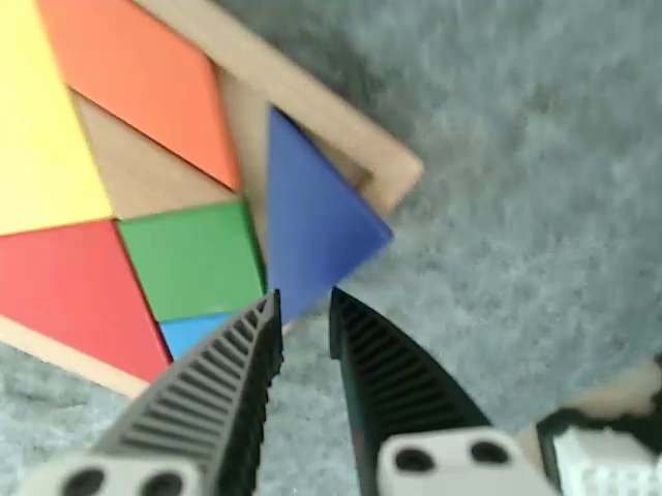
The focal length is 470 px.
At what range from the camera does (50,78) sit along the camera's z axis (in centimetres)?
11.2

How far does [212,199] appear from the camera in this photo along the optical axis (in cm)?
12.8

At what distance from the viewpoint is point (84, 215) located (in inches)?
5.07

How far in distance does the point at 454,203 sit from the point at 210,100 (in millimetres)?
75

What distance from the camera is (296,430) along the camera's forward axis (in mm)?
184

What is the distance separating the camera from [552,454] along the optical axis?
188 mm

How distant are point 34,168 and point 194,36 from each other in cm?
5.5

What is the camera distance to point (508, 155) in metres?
0.134

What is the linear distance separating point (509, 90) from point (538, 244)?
1.97 inches

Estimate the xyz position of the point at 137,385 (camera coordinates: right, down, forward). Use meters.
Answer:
(-0.065, 0.046, 0.158)

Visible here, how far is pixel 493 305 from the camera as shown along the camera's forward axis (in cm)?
16.0

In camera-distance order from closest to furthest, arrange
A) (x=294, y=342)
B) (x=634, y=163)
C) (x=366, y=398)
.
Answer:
(x=366, y=398)
(x=634, y=163)
(x=294, y=342)

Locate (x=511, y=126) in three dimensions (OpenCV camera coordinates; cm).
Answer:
(5.0, -3.4, 13.0)

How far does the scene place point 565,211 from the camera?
143 mm

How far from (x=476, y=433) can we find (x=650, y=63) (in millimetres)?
111

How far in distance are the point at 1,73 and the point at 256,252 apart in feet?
0.250

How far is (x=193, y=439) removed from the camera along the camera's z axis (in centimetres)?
7.8

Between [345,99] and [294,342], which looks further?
[294,342]

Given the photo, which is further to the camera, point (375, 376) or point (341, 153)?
point (341, 153)

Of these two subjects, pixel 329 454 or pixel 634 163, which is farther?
pixel 329 454

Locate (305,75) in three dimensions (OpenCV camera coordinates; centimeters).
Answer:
(-0.6, -4.3, 11.5)

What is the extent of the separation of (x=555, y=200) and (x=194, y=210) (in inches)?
4.17

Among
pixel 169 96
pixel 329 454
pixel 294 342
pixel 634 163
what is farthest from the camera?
pixel 329 454
